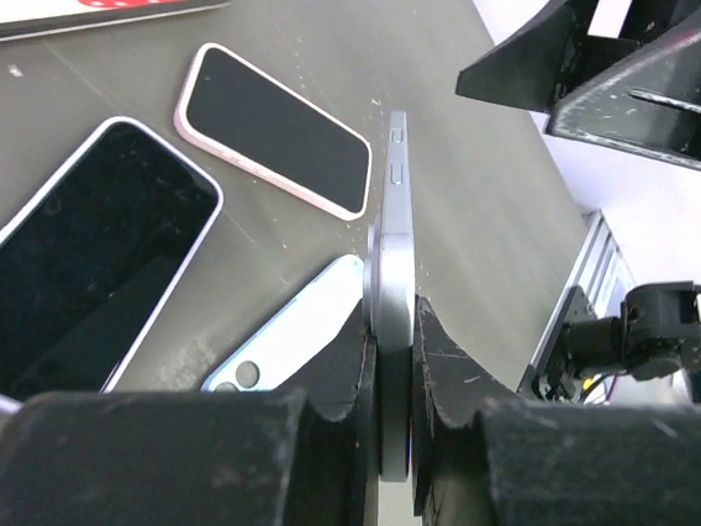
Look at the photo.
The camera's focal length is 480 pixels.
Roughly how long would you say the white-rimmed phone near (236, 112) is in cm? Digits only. 15.1
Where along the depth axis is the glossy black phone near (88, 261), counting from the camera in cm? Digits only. 23.0
